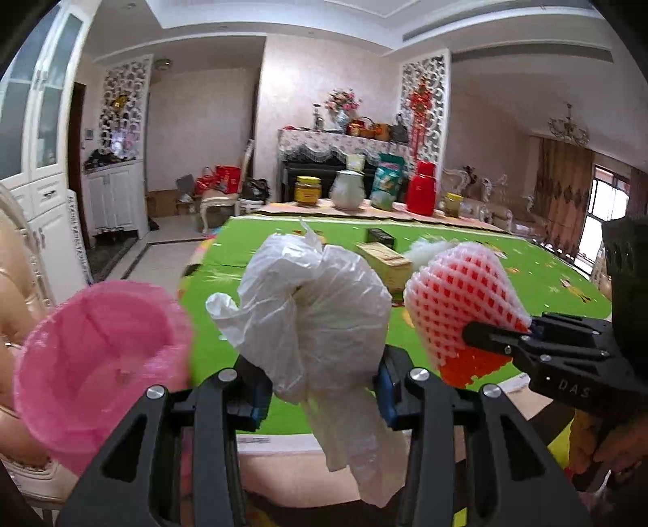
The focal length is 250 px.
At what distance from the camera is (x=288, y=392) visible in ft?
0.256

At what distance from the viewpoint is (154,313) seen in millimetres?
241

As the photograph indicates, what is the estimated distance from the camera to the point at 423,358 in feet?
0.855

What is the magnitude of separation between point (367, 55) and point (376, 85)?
46.4 cm

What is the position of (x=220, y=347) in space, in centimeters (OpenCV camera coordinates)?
(-11.5, 9.0, 25.2)

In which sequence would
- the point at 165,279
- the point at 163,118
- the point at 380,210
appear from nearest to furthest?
the point at 380,210
the point at 165,279
the point at 163,118

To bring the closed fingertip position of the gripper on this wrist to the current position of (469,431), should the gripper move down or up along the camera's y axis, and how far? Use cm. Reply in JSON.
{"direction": "down", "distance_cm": 2.0}

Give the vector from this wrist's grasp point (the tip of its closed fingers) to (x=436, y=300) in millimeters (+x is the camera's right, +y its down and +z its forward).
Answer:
(79, -11, 30)

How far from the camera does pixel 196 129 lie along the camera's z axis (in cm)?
308.6

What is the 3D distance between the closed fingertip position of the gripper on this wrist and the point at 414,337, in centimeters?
21.0

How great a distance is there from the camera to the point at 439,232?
782 mm

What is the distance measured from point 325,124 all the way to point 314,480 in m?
3.053

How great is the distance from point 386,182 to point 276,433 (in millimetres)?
967

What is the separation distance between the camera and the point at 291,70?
2207mm

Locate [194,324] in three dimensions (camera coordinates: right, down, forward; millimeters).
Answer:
(-162, 73, 278)

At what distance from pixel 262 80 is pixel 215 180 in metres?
1.343

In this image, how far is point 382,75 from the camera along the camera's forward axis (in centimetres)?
249.1

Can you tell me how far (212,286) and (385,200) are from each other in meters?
0.805

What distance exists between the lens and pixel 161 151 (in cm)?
305.7

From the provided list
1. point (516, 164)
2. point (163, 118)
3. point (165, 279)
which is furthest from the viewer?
point (516, 164)

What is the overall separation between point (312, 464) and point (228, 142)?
4.068m

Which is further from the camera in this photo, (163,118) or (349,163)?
(163,118)

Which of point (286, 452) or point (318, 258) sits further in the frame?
point (286, 452)

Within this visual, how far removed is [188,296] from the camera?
33.2 centimetres

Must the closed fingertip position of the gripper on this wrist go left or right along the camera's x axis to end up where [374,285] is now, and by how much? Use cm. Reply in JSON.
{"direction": "right", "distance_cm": 1.9}

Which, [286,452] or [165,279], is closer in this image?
[286,452]

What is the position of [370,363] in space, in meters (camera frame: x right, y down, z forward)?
(0.018, 0.036, 0.087)
